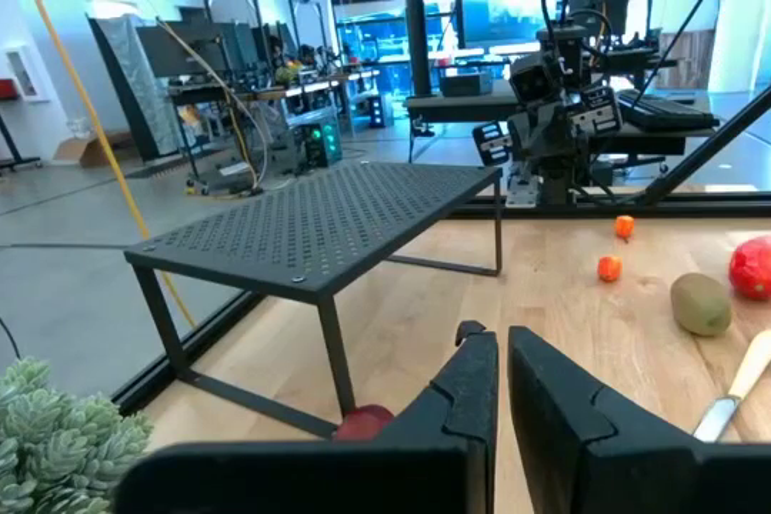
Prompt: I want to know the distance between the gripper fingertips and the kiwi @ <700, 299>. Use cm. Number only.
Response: 39.7

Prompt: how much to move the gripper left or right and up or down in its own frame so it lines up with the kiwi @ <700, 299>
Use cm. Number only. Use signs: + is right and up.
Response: 22.2, -12.7

